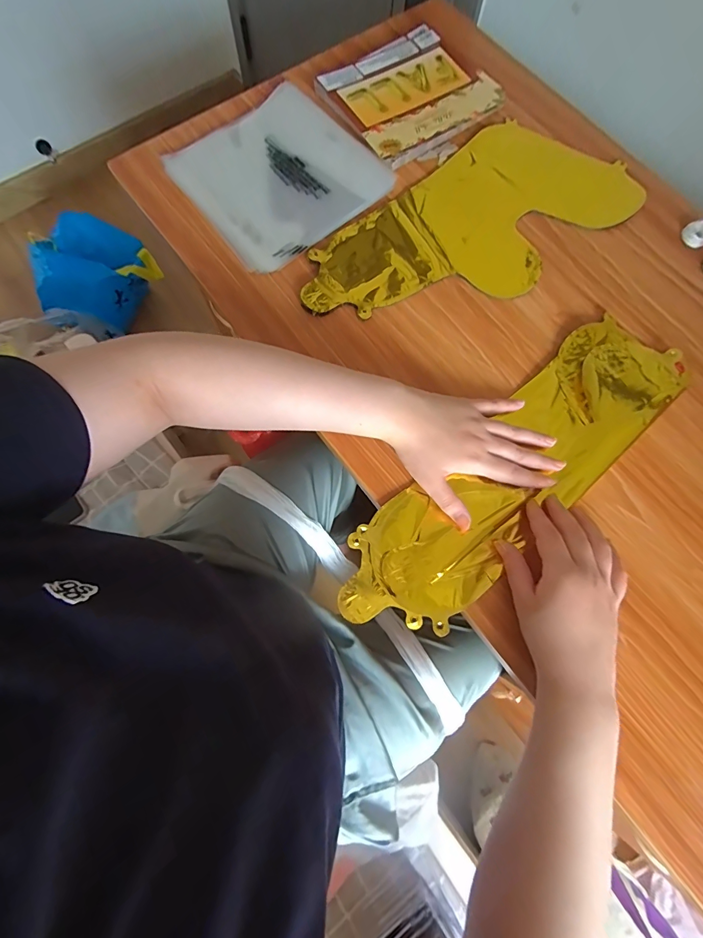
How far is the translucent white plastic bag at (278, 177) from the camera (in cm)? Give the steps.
Opposite edges: (209, 220), (342, 128)
Actual size ~ 19.7 cm
Size in the image = sqrt((342 - 209)**2 + (220 - 128)**2) = 162 px
Focal length ~ 390 px
Distance from the camera = focal length * actual size / size in the image = 390 * 19.7 / 162 = 47.4 cm
